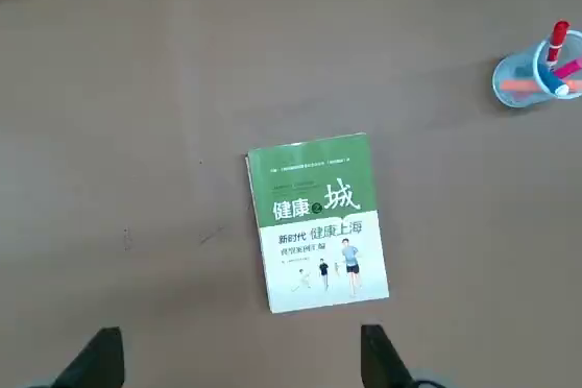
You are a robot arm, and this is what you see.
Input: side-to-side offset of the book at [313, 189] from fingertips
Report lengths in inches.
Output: I'd say 2.9 in right.
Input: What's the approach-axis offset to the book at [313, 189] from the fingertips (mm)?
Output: 430 mm more.
